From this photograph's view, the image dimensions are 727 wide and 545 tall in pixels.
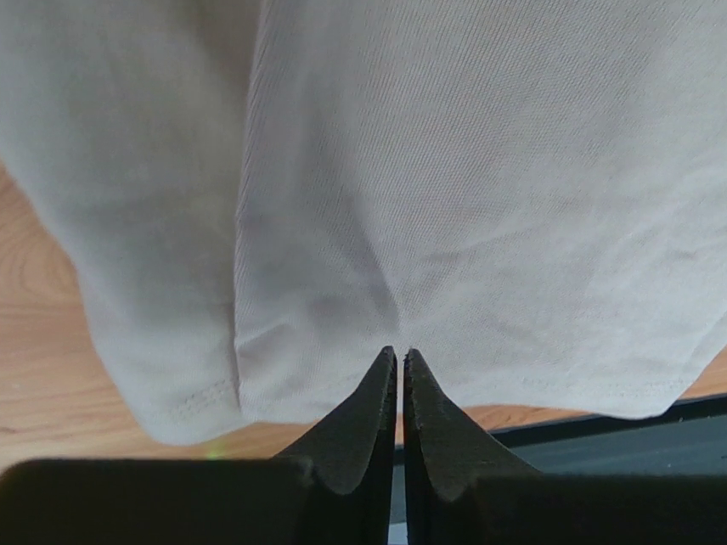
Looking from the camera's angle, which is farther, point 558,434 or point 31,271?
point 558,434

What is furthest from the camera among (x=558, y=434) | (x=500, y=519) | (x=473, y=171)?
(x=558, y=434)

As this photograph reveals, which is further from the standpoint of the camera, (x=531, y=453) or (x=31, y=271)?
(x=531, y=453)

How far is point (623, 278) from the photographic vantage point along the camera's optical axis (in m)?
0.154

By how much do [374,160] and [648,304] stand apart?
10.4 cm

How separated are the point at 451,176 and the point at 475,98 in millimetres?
20

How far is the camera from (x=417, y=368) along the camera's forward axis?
0.125m

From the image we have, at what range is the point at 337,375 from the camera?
0.579 feet

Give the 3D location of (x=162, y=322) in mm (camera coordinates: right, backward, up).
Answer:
(-53, -150, -13)

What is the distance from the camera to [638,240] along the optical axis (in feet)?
0.465

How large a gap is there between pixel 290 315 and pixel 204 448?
5.74 inches

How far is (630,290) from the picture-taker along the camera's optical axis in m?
0.159

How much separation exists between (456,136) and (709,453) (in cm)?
29.9

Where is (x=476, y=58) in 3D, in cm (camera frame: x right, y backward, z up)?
(2.1, -10.3, 4.0)

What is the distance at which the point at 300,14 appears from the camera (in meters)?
0.096

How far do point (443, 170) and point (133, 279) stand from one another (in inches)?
3.10

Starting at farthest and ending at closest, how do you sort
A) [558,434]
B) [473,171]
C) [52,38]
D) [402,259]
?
[558,434] > [402,259] > [473,171] > [52,38]

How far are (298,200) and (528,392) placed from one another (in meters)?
0.125

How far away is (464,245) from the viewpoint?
0.141 metres

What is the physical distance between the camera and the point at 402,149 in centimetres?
11.8

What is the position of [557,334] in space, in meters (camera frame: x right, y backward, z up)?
(0.063, -0.175, -0.020)

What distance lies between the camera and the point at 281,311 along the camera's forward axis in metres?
0.152

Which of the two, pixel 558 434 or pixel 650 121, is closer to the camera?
pixel 650 121
